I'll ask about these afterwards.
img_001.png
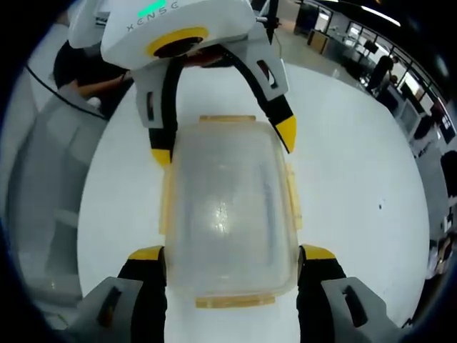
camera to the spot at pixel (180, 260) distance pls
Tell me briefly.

Maybe 11.6cm.

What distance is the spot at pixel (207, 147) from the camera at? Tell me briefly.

15.7cm or so.

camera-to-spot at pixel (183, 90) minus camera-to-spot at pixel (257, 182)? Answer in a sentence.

The spot at pixel (183, 90) is 13.8cm farther back.

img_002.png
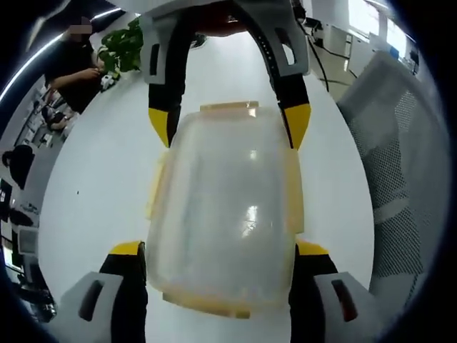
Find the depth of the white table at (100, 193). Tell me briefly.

Depth: 23.1cm.

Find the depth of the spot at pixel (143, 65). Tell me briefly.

Close to 8.0cm.

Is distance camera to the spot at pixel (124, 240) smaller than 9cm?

nope

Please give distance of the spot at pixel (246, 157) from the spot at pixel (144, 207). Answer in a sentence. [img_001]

I get 15.2cm.

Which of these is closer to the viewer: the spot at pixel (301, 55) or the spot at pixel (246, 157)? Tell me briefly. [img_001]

The spot at pixel (246, 157), I think.

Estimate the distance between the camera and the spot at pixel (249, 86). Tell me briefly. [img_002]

Somewhere near 27.1cm.

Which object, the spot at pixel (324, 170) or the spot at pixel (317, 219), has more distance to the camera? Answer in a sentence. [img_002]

That would be the spot at pixel (324, 170).

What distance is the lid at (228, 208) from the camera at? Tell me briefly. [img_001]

Around 14.1cm.

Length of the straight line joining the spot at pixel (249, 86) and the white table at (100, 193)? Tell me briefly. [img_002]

Estimated: 38.0cm.

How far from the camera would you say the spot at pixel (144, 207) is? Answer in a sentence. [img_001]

It's 18.2cm away.

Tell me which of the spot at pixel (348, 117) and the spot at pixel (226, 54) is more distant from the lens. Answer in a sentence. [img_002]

My answer is the spot at pixel (226, 54).

